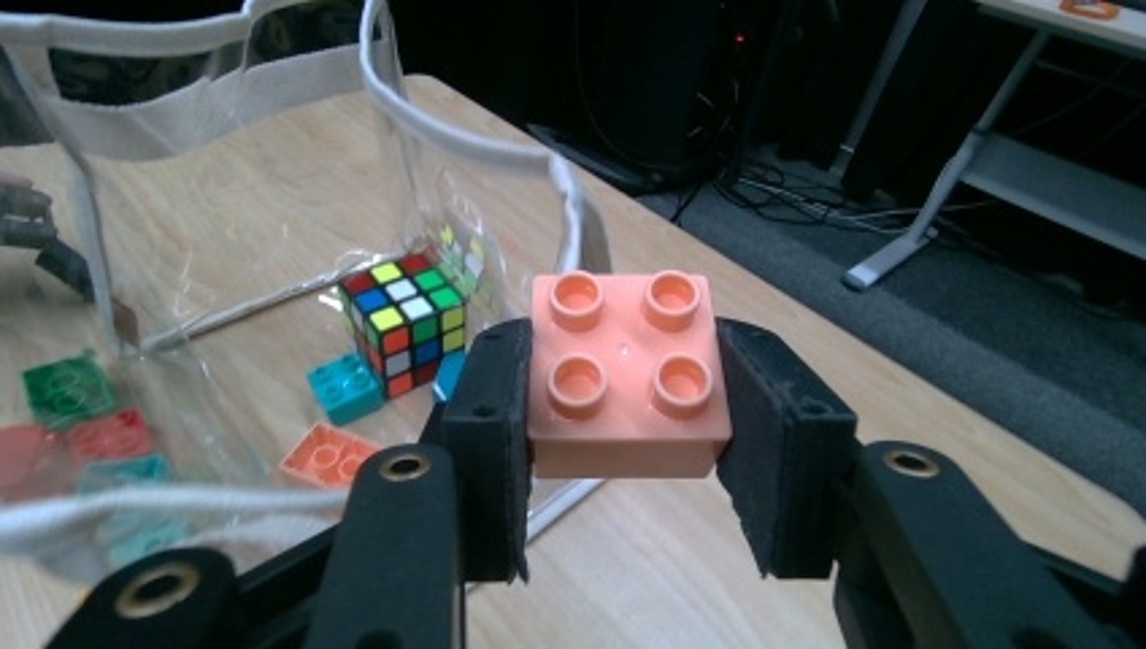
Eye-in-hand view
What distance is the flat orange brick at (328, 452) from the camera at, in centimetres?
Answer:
roughly 30.4 cm
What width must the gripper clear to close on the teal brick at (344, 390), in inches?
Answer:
roughly 1.3 in
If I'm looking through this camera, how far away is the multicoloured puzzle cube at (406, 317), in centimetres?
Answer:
roughly 33.1 cm
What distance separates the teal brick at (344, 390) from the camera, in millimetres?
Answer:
roughly 335 mm
